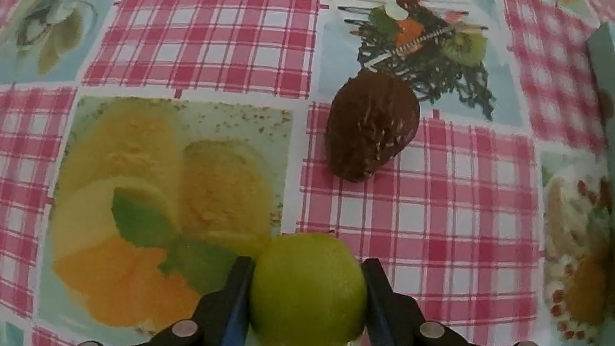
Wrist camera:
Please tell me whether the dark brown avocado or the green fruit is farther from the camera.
The dark brown avocado

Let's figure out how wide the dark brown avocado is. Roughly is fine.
About 4 cm

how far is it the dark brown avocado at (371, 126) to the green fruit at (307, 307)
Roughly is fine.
About 7 cm

